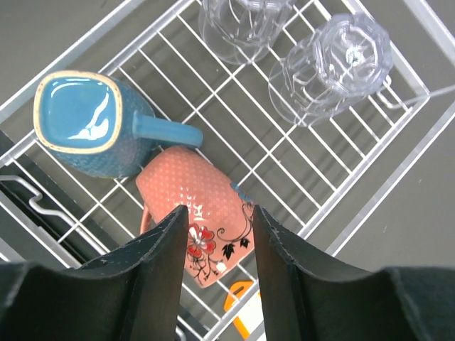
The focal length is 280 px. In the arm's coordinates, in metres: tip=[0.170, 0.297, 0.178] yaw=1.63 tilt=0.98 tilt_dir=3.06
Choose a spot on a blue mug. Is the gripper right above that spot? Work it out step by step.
Blue mug: pixel (94, 122)
Spot straight below the gripper: (204, 207)
Gap right in the picture ≈ -0.072 m
Gap up in the picture ≈ 0.051 m
Picture right, in the arm's axes = (cos(yaw), sin(yaw)) = (cos(1.63), sin(1.63)) = (-0.059, 0.998)
Picture up, in the arm's axes = (-sin(yaw), cos(yaw)) = (-0.998, -0.059)
Move = gap right × picture right + gap up × picture up = -0.072 × (-0.059, 0.998) + 0.051 × (-0.998, -0.059) = (-0.047, -0.075) m
Target = tip + move = (0.170, 0.297) + (-0.047, -0.075) = (0.123, 0.222) m
Length of the move = √((-0.047)² + (-0.075)²) = 0.089 m
Lined up (within 0.02 m)? 0.089 ≥ 0.02, so no
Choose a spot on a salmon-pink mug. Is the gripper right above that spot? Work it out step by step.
Salmon-pink mug: pixel (178, 177)
Spot straight below the gripper: (204, 207)
Gap right in the picture ≈ -0.020 m
Gap up in the picture ≈ 0.022 m
Picture right, in the arm's axes = (cos(yaw), sin(yaw)) = (cos(1.63), sin(1.63)) = (-0.059, 0.998)
Picture up, in the arm's axes = (-sin(yaw), cos(yaw)) = (-0.998, -0.059)
Move = gap right × picture right + gap up × picture up = -0.020 × (-0.059, 0.998) + 0.022 × (-0.998, -0.059) = (-0.021, -0.021) m
Target = tip + move = (0.170, 0.297) + (-0.021, -0.021) = (0.149, 0.276) m
Length of the move = √((-0.021)² + (-0.021)²) = 0.030 m
Lined up (within 0.02 m)? 0.030 ≥ 0.02, so no
